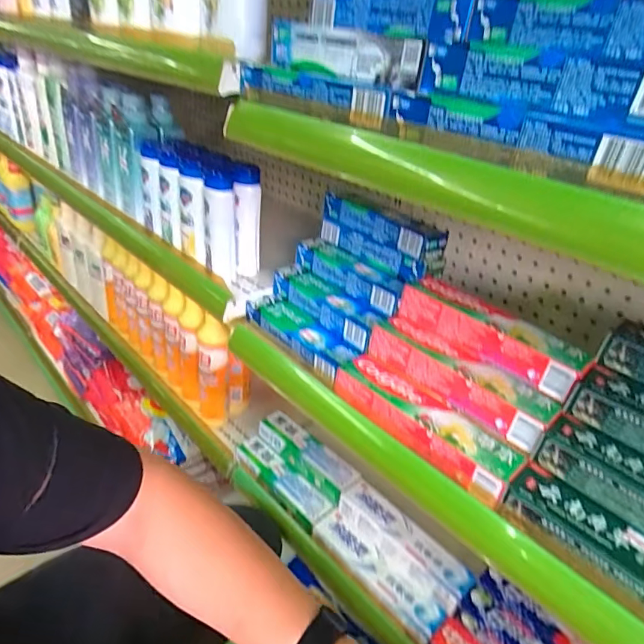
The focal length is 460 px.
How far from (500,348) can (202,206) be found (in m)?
0.42

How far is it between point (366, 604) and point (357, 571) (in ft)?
0.14

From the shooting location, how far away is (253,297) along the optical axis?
0.65 metres

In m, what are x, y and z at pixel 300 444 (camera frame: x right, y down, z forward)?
(-0.035, 0.197, 0.747)

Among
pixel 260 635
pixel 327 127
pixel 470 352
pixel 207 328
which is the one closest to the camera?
pixel 260 635

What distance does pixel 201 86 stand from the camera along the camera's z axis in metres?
0.52

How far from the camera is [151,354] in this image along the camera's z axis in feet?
3.23

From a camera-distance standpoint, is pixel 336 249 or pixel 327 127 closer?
pixel 327 127

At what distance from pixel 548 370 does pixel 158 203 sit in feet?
1.93

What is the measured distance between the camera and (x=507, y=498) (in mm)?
397

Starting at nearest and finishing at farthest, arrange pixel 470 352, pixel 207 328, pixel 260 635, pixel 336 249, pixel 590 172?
1. pixel 590 172
2. pixel 260 635
3. pixel 470 352
4. pixel 336 249
5. pixel 207 328

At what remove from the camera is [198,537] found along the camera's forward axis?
0.34 meters

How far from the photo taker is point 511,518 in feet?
1.32

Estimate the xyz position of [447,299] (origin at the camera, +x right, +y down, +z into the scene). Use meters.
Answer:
(0.146, -0.026, 0.537)

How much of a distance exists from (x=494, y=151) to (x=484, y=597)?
0.52 m

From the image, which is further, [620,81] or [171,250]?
[171,250]

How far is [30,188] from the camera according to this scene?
1436mm

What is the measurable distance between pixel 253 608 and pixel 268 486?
1.321 feet

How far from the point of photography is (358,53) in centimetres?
43.3

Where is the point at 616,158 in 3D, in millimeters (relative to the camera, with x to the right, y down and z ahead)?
(171, -95, 270)

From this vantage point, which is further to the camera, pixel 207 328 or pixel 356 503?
pixel 207 328

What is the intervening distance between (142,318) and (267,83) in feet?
1.99

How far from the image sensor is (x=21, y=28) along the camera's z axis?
0.95 m
